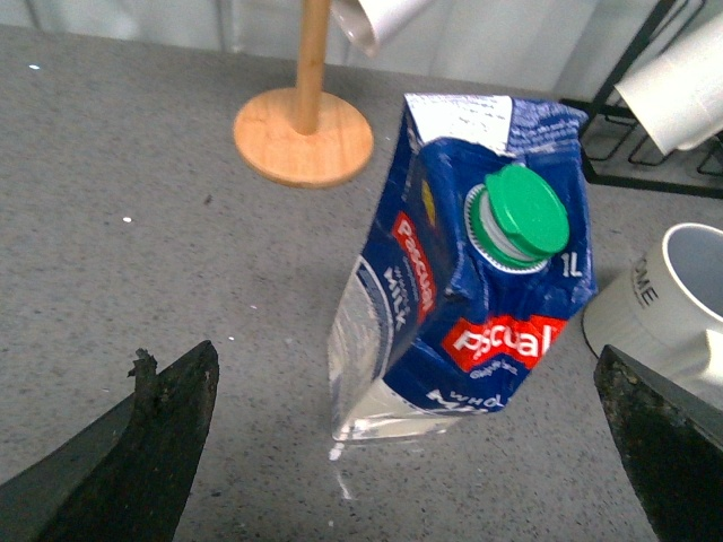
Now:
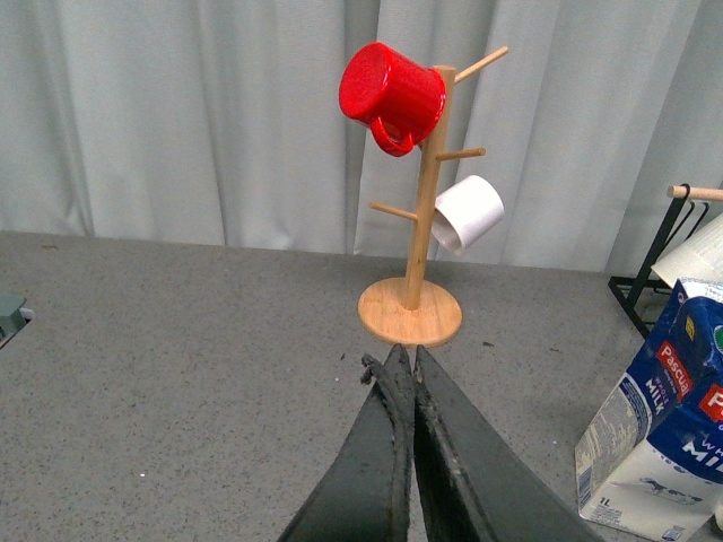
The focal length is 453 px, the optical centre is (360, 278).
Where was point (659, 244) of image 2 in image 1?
[630, 55]
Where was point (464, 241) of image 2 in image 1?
[379, 34]
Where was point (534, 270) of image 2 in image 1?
[471, 85]
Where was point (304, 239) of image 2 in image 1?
[159, 25]
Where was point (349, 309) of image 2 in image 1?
[221, 132]
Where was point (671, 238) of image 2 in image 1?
[645, 48]
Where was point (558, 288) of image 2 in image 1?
hidden
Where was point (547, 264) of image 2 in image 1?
[486, 78]
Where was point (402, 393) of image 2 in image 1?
on the gripper
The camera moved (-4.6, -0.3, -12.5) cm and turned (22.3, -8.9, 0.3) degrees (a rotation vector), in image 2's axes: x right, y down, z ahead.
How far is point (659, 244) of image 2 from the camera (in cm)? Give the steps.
Match in image 1: (630, 55)
Lens distortion: small
Corrected for the turn = (630, 55) rotated by (-22.3, 8.9, -0.3) degrees = (698, 234)
Shift in x = 698 - 659 = 39 px
Pixels from centre = 698 - 360 = 338 px
Depth = (focal length * move right - pixels from centre * move ahead) / shift = (453 * (-4.6) - 338 * (-12.5)) / 39 = (-2083.8 - (-4225)) / 39 = 2141.2 / 39 = 54.9 cm
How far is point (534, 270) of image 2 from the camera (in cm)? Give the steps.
Match in image 1: (471, 85)
Lens distortion: small
Corrected for the turn = (471, 85) rotated by (-22.3, 8.9, -0.3) degrees = (537, 267)
Shift in x = 537 - 534 = 3 px, too small to triangulate
Estimated depth ~ 69.0 cm
